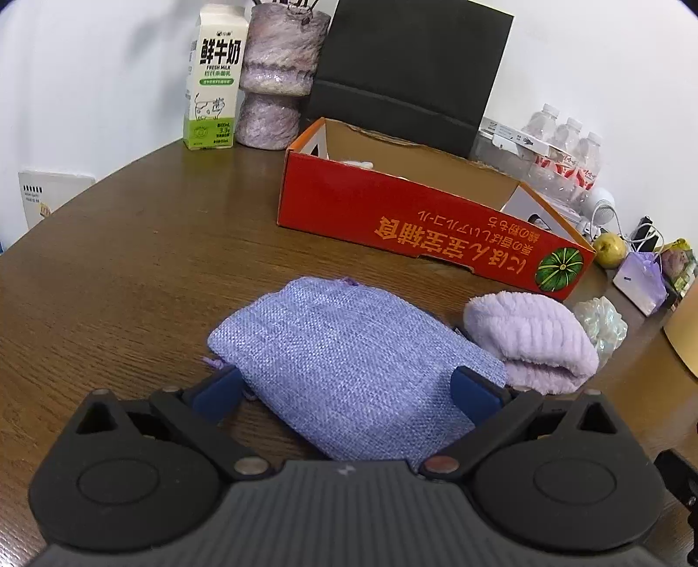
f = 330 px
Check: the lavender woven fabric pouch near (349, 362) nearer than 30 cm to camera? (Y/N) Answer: Y
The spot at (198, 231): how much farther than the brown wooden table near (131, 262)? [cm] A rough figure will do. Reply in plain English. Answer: The distance from the camera to the spot at (198, 231) minus the distance to the brown wooden table near (131, 262) comes out to 5 cm.
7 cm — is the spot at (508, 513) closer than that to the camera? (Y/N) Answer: Y
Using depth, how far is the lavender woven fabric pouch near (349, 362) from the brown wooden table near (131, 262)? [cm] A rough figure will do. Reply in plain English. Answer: The real-world distance between the lavender woven fabric pouch near (349, 362) and the brown wooden table near (131, 262) is approximately 18 cm.
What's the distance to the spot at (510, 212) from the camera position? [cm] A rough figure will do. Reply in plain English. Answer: The distance between the lens and the spot at (510, 212) is 46 cm.
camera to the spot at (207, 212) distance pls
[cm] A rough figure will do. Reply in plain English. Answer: The spot at (207, 212) lies at roughly 28 cm from the camera.
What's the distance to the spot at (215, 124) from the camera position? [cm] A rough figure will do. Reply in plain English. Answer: The distance from the camera to the spot at (215, 124) is 41 cm.
